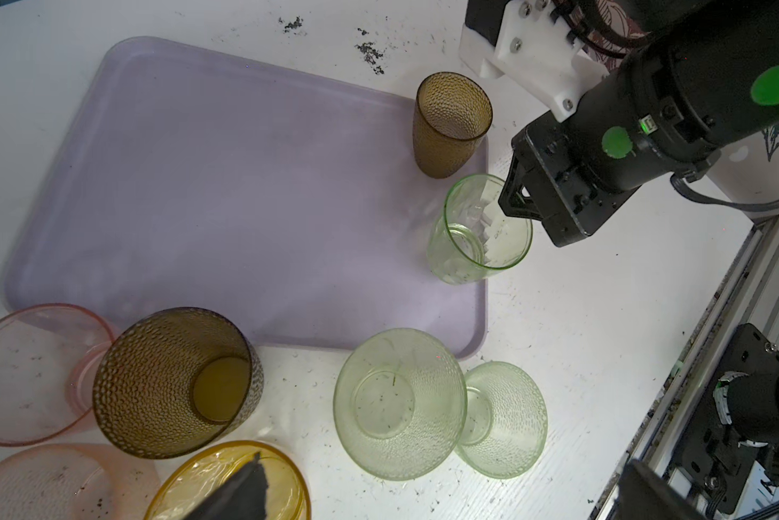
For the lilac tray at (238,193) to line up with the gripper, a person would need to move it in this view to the right.
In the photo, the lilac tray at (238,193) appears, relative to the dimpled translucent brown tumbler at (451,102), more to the left.
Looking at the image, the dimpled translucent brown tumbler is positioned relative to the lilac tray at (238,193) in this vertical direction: up.
